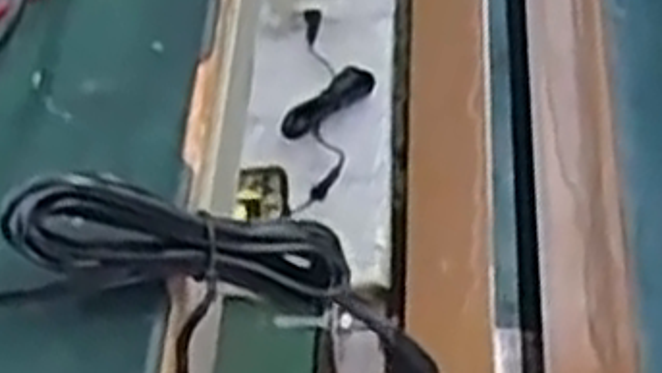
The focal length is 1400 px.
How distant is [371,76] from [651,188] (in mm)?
211

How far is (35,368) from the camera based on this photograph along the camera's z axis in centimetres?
29.2

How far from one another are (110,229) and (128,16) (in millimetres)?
89

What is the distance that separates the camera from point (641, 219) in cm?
91.1

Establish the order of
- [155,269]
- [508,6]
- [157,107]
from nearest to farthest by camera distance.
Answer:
[155,269]
[157,107]
[508,6]

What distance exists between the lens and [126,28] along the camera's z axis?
0.364 meters

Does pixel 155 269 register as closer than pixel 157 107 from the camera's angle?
Yes

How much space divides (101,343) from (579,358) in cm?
54.5

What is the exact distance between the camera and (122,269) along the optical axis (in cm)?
30.0

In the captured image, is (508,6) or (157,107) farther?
(508,6)

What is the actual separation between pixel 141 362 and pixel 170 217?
0.031 m

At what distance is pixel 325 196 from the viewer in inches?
35.63

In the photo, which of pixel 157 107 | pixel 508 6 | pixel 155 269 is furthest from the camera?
pixel 508 6

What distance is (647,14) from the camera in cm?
107.2

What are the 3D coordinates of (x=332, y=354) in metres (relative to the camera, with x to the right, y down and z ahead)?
(0.001, 0.101, 0.840)

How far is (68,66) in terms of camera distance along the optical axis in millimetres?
355

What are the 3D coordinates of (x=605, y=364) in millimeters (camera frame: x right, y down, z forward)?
(158, 102, 801)

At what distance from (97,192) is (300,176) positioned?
2.136 feet

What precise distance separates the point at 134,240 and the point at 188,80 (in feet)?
0.225

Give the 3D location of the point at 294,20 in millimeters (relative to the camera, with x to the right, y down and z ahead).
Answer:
(-27, -123, 1058)

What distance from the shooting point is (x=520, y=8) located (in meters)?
1.000

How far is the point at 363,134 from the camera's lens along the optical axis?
0.950 m
